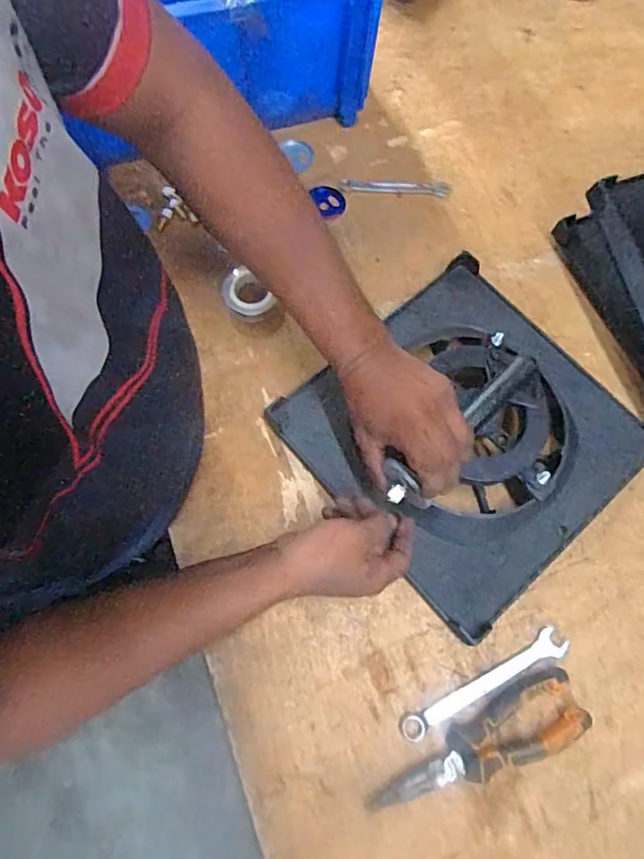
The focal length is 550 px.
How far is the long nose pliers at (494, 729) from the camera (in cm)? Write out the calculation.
Edge pixels: (370, 810), (569, 679)
Real size across the view ≈ 21.2 cm
Apparent size = √((569 - 370)² + (810 - 679)²) = 238 px
Depth = focal length · real size / apparent size = 550 · 21.2 / 238 = 49.0 cm
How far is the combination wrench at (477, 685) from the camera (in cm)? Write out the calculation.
Edge pixels: (406, 740), (565, 639)
Real size across the view ≈ 17.5 cm
Apparent size = √((565 - 406)² + (740 - 639)²) = 188 px
Depth = focal length · real size / apparent size = 550 · 17.5 / 188 = 51.2 cm
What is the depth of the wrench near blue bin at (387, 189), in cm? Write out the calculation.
Edge pixels: (338, 186), (450, 190)
Real size across the view ≈ 14.1 cm
Apparent size = √((450 - 338)² + (190 - 186)²) = 112 px
Depth = focal length · real size / apparent size = 550 · 14.1 / 112 = 69.2 cm
